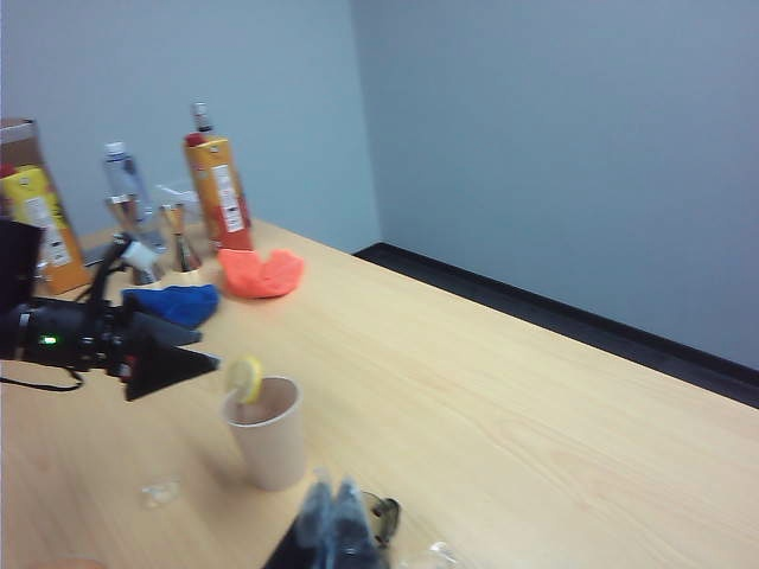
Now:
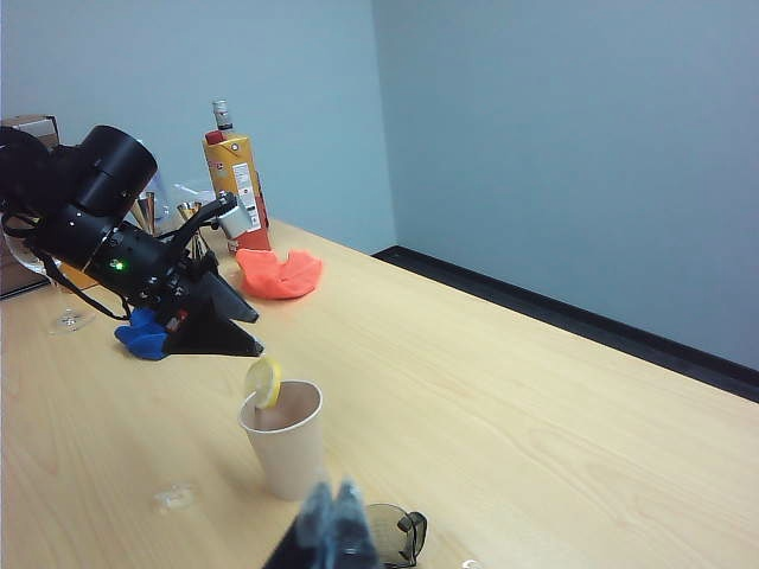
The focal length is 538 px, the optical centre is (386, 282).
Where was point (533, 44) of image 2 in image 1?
[511, 45]
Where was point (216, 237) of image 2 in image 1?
[198, 237]
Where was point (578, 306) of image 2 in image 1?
[558, 301]
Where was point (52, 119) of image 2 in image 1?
[31, 123]
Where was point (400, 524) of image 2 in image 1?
[374, 509]
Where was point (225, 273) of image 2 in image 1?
[207, 273]
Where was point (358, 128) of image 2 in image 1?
[342, 127]
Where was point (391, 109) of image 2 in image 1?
[374, 108]
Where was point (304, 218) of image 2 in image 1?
[288, 216]
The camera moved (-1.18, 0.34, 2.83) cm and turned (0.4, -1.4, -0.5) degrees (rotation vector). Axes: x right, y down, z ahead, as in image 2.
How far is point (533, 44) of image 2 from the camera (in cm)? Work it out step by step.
Same point in image 1: (511, 45)
Lens distortion: small
Without the rotation = (511, 45) rotated by (-0.4, 1.4, 0.5) degrees = (527, 49)
Parallax in x = 527 - 533 = -6 px, too small to triangulate
Depth ≈ 183.0 cm
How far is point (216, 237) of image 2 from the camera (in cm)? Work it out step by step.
Same point in image 1: (198, 237)
Lens distortion: small
Without the rotation = (198, 237) rotated by (-0.4, 1.4, 0.5) degrees = (213, 240)
Parallax in x = 213 - 216 = -3 px, too small to triangulate
Depth ≈ 119.3 cm
